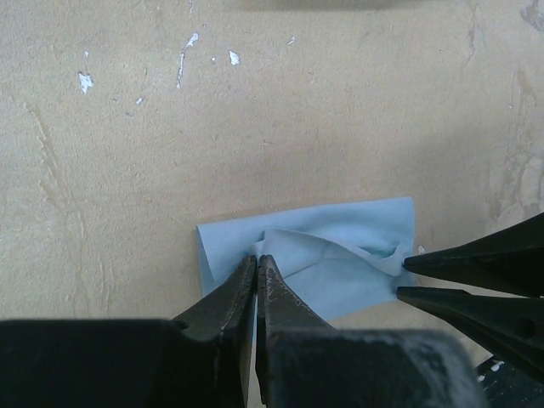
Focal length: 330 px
> camera to point (32, 102) distance pls
No need to be exact.
14 cm
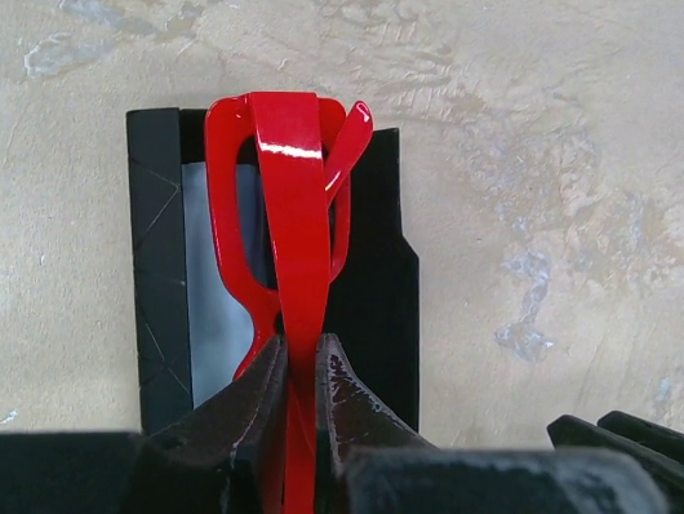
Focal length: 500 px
> camera to point (358, 385) distance pls
No need to be exact.
10 cm
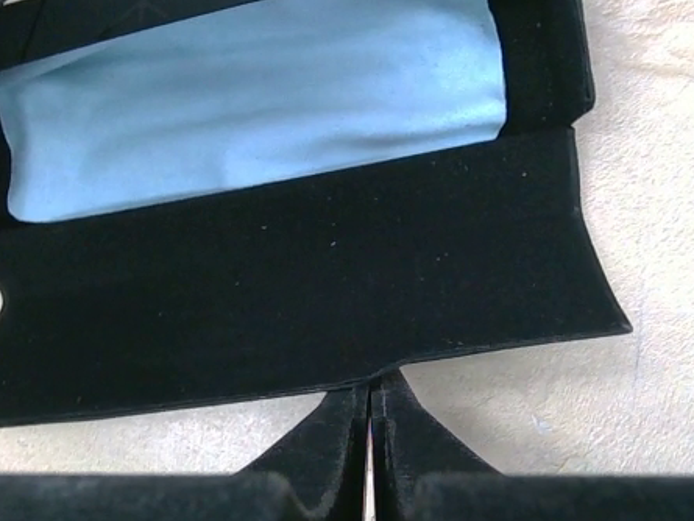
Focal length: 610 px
> camera to point (347, 161) distance pls
No need to be exact.
16 cm
